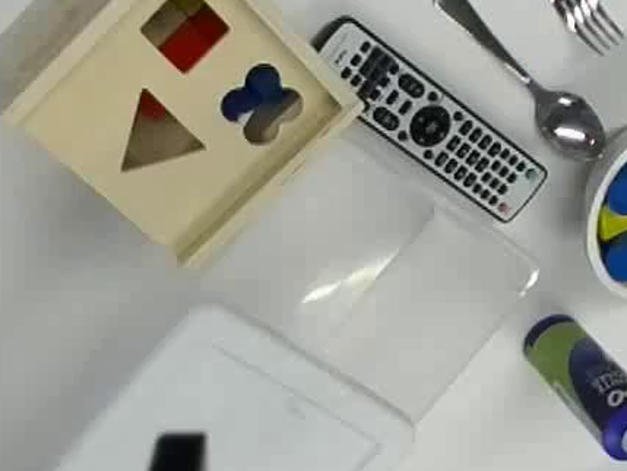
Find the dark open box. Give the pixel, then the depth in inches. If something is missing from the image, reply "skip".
skip
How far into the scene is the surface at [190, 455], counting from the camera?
That's 5.7 in.
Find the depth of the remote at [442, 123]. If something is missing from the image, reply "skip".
The remote at [442, 123] sits about 29.5 in away.
